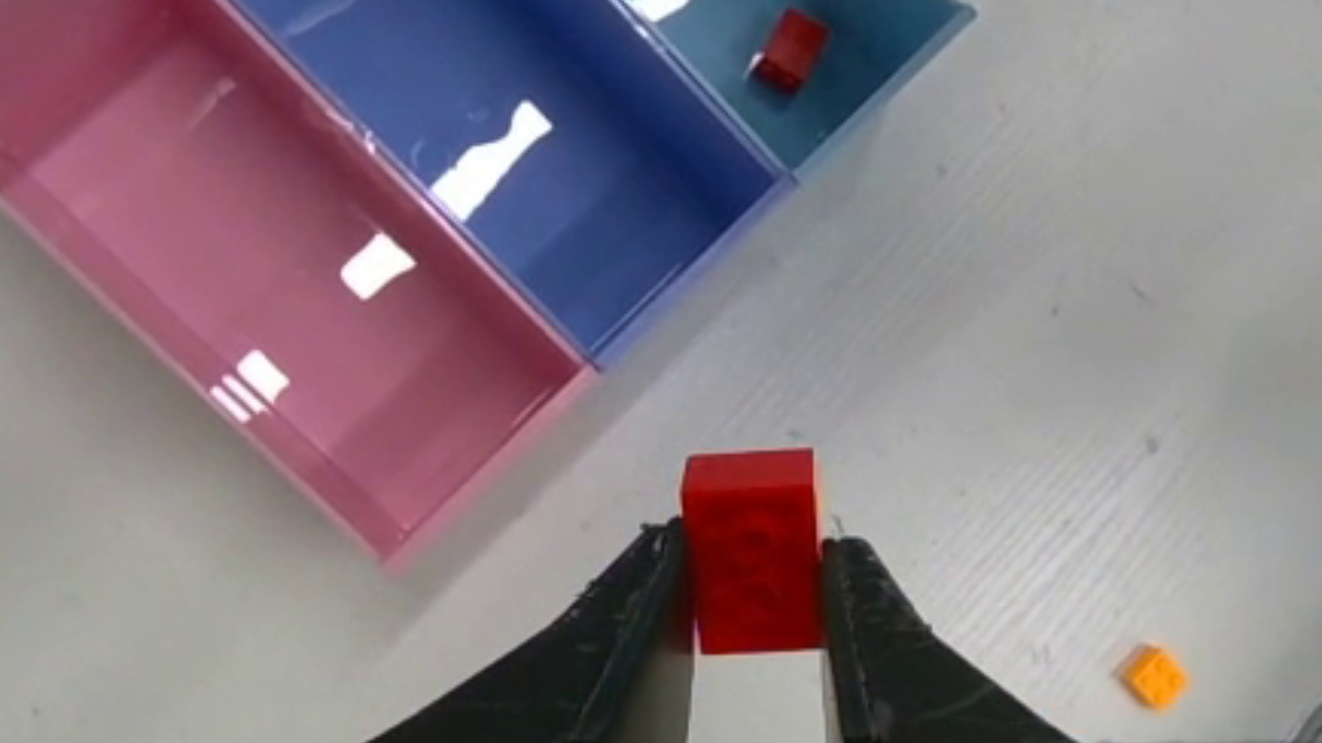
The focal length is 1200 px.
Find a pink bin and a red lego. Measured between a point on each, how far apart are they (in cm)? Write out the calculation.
Pink bin: at (102, 92), depth ≈ 34.3 cm
Red lego: at (744, 500), depth ≈ 14.1 cm
Offset across the image ≈ 22.3 cm
Depth offset = 34.3 - 14.1 = 20.2 cm
Total distance = sqrt(offset across the image^2 + depth offset^2) = sqrt(22.3^2 + 20.2^2) = 30.1 cm
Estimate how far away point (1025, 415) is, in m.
0.419
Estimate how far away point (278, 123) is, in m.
0.358
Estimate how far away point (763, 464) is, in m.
0.145
